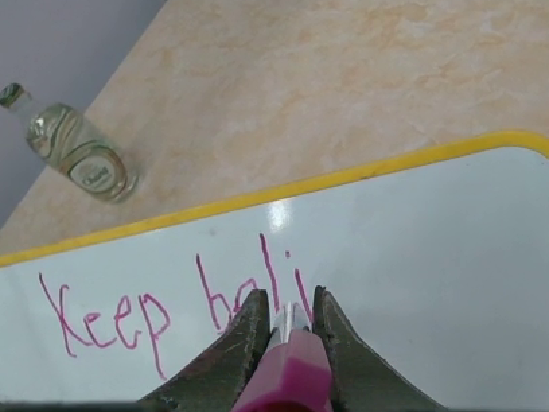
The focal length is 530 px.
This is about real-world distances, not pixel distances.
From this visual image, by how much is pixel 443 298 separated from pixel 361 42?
0.444 m

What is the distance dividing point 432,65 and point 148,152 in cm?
35.6

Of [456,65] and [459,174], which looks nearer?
[459,174]

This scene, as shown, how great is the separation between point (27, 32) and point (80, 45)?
79mm

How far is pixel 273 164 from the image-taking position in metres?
0.548

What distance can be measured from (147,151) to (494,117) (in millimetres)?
416

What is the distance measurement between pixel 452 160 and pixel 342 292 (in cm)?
7.0

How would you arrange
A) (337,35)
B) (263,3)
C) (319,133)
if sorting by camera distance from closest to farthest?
(319,133) < (337,35) < (263,3)

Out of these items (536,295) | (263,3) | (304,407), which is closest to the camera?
(304,407)

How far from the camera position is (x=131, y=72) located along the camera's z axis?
805mm

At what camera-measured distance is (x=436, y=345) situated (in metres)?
0.201

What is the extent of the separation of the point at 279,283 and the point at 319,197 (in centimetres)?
4.4

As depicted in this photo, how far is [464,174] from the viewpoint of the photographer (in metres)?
0.190

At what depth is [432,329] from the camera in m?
0.201

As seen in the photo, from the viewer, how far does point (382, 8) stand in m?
0.598

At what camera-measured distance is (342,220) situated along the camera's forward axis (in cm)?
21.4

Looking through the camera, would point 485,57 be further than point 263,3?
No

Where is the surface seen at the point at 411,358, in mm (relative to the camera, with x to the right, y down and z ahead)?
(55, 62, 207)

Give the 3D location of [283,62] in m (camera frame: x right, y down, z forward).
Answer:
(0.011, -0.169, 0.634)

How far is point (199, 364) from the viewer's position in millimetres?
94

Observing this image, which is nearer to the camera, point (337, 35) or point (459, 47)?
point (459, 47)

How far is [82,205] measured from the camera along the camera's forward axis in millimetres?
679

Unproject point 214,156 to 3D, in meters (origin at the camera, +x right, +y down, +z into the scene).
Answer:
(-0.066, -0.055, 0.602)
